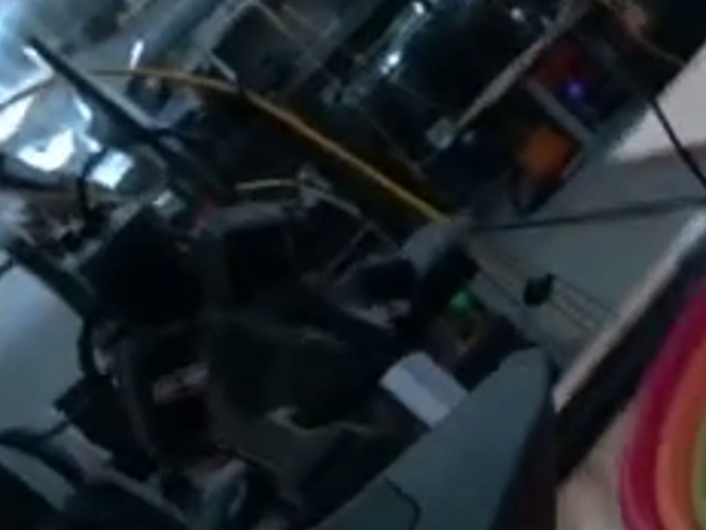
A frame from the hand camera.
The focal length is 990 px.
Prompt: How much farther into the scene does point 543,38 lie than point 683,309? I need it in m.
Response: 5.06

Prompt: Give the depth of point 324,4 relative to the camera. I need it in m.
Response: 5.95

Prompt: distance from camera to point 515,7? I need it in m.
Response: 5.87

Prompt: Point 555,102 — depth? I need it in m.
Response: 5.92

